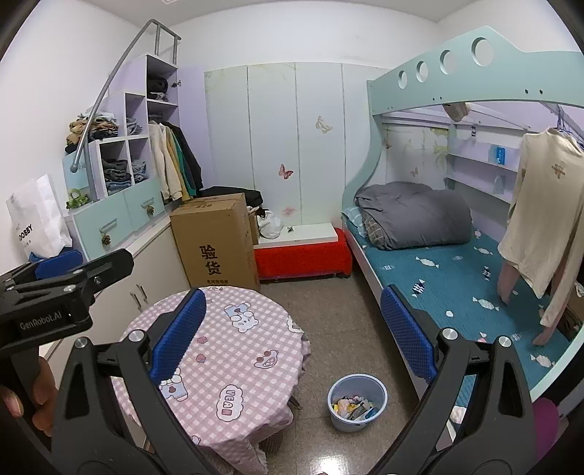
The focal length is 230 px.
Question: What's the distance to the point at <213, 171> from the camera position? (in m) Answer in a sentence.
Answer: The depth is 1.83 m.

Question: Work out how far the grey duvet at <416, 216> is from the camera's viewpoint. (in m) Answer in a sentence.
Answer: That's 1.36 m.

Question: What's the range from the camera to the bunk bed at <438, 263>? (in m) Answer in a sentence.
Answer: I'd estimate 1.20 m.

